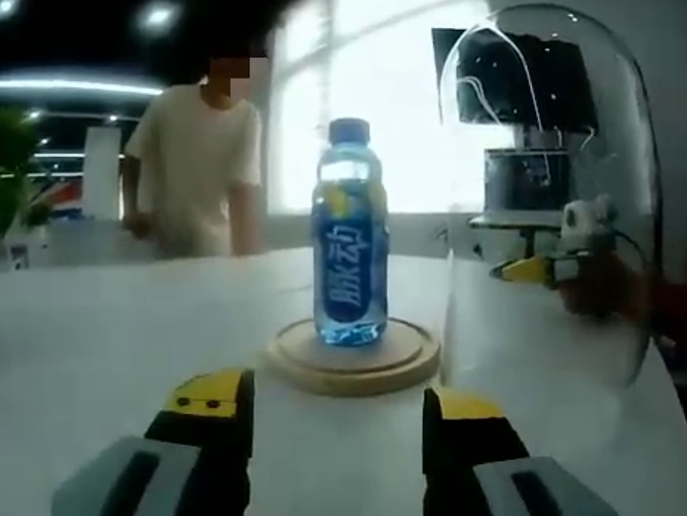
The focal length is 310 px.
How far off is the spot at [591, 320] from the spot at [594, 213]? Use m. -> 0.150
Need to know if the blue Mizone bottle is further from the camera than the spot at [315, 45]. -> No.
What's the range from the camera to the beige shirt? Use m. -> 1.057
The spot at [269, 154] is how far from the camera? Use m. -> 2.479
